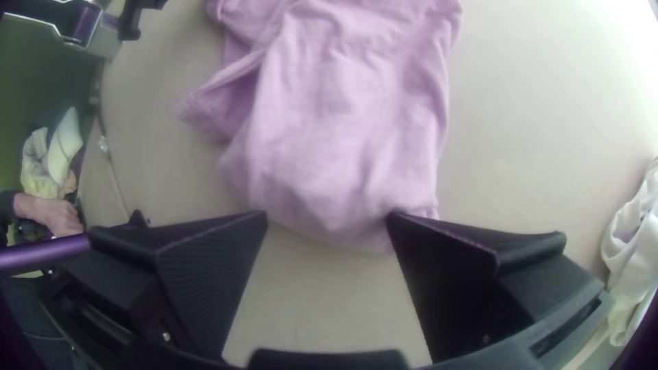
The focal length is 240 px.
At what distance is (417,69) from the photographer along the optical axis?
12.6cm

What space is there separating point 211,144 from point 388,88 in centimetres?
14.9

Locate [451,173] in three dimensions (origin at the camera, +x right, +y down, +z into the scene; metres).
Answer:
(0.080, 0.010, 0.140)

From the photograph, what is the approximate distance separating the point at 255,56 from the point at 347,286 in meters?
0.172

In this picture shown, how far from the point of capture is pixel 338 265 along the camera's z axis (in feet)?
0.517

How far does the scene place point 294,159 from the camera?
0.115m

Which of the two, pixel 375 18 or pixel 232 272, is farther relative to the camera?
pixel 375 18

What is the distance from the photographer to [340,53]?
4.97 inches

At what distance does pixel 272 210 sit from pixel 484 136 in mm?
142

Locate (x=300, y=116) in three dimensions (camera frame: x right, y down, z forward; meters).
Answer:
(-0.015, -0.021, 0.123)

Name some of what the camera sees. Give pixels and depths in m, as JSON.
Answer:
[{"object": "t-shirt", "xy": [343, 138], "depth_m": 0.118}]

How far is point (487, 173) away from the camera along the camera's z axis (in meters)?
0.133

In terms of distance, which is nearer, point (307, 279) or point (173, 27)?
point (307, 279)

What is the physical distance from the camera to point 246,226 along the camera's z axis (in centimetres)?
8.5

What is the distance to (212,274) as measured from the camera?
2.40 inches

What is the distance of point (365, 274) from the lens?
15.3cm

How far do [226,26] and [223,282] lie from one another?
19.3 centimetres

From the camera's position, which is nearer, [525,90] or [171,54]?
[525,90]
